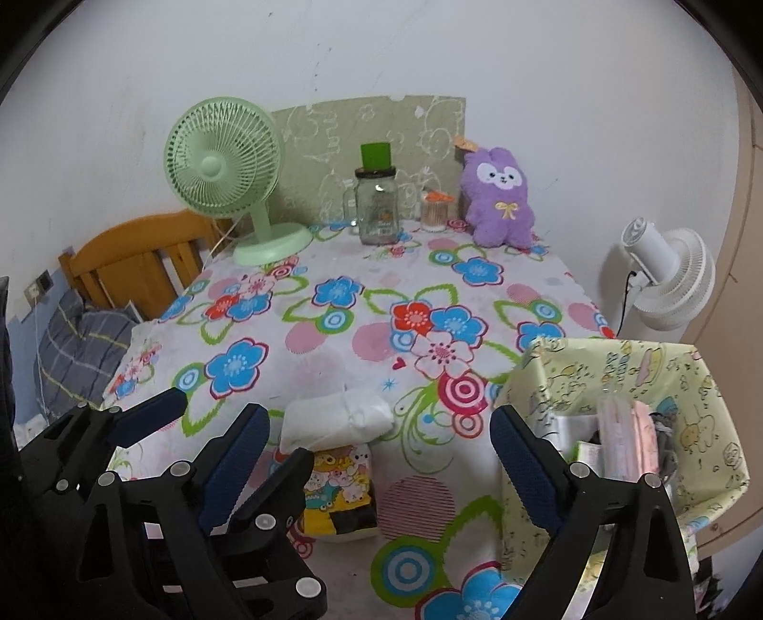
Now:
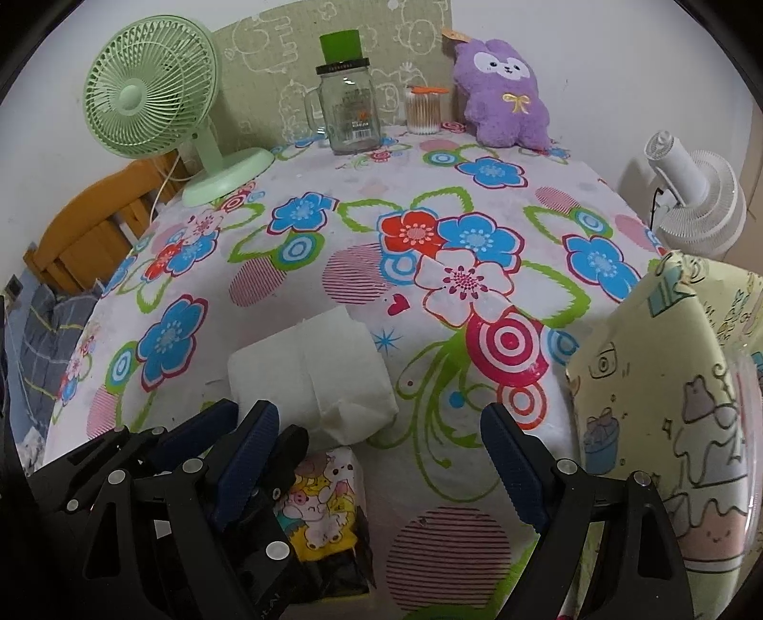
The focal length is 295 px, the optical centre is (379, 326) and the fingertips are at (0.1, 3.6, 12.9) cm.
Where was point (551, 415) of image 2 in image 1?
[486, 432]
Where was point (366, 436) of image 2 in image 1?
[375, 437]
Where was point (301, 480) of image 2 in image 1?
[335, 461]
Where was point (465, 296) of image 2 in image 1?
[441, 361]
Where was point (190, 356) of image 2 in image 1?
[254, 380]
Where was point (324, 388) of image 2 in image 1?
[357, 415]
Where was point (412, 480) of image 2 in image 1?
[398, 460]
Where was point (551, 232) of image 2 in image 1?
[510, 320]
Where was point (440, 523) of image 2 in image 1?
[412, 484]
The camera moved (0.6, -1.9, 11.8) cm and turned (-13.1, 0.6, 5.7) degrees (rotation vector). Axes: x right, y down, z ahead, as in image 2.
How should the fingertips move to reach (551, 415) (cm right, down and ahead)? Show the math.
Same point in image 1: (486, 432)
Lens distortion: too large to triangulate
Estimated depth ≈ 13.2 cm
Right of the camera ≈ 9.2 cm
Down from the camera ≈ 4.7 cm
Offset = (right, down, depth) - fingertips = (9.2, 4.7, 13.2) - (0.1, 3.6, 12.9) = (9.1, 1.1, 0.3) cm
Between the fingers? no
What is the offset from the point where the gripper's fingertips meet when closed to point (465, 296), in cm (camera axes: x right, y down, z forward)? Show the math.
Same point in image 1: (441, 361)
Lens distortion: small
Without the rotation = (441, 361) rotated by (13.1, -0.6, -5.7) degrees = (438, 287)
Shift in x = 438 - 465 = -27 px
Pixels from centre = 438 - 379 = 59 px
Depth = (focal length × move right - pixels from centre × move ahead) / shift = (295 × 0.6 - 59 × 11.8) / (-27) = (177 - 696.2) / (-27) = -519.2 / (-27) = 19.2 cm
Right of the camera ≈ 5.8 cm
Down from the camera ≈ -2.1 cm
Offset = (right, down, depth) - fingertips = (5.8, -2.1, 19.2) - (0.1, 3.6, 12.9) = (5.7, -5.7, 6.3) cm
Between the fingers? no
